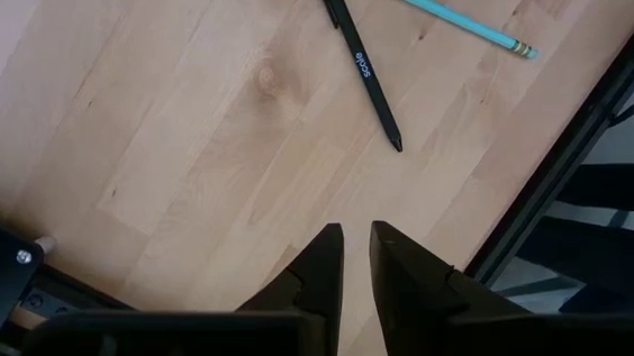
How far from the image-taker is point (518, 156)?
0.30m

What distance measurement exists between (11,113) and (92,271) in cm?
12.8

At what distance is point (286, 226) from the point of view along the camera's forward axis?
29.0 cm

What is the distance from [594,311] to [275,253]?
2.860 feet

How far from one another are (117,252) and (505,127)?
323 mm

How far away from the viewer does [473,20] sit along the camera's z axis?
0.898ft

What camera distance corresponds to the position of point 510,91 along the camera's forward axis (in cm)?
28.9

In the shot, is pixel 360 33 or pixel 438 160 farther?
pixel 438 160

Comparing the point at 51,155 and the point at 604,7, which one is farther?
the point at 604,7

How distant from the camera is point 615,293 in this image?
795 millimetres

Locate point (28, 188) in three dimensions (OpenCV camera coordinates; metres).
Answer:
(-0.212, 0.007, 0.263)

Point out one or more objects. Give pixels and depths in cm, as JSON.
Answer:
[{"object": "blue pencil", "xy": [434, 10], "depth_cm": 26.7}, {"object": "black pen", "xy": [361, 64], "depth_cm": 26.6}]

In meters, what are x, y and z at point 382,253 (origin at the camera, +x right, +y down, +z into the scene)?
(0.015, 0.017, 0.083)

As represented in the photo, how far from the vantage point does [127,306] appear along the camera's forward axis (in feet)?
0.94

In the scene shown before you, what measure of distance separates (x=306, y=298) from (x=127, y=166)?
0.820 feet

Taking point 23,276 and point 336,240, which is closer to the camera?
point 336,240

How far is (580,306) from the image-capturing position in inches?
33.64

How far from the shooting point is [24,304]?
256mm
